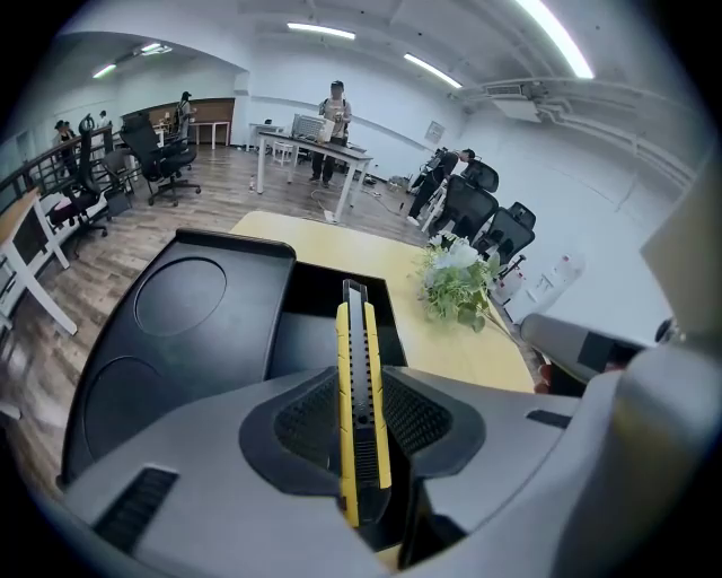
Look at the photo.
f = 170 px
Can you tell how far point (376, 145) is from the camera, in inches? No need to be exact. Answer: ~149 in
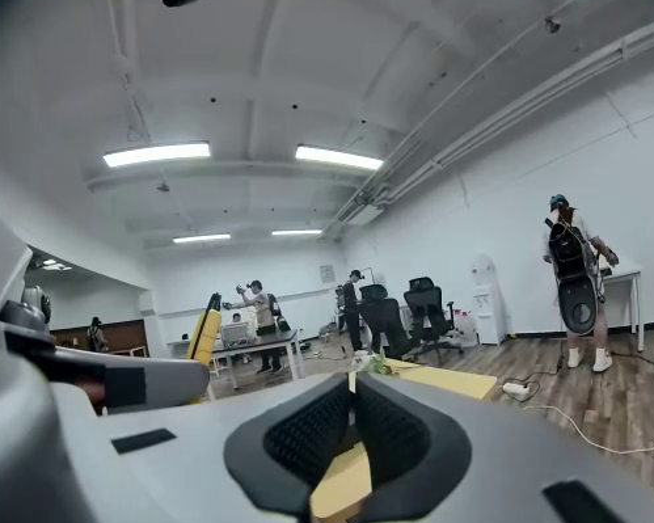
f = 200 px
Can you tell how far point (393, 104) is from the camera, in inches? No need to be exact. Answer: ~94 in
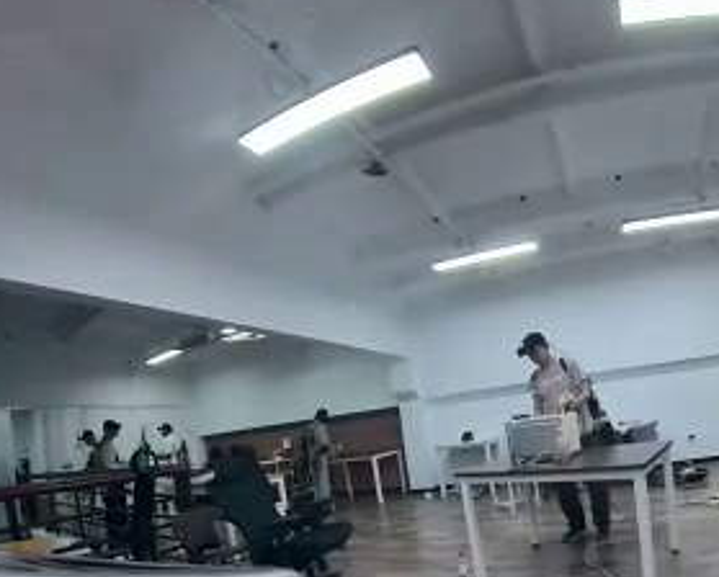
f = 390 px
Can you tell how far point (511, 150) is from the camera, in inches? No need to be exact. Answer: ~135 in
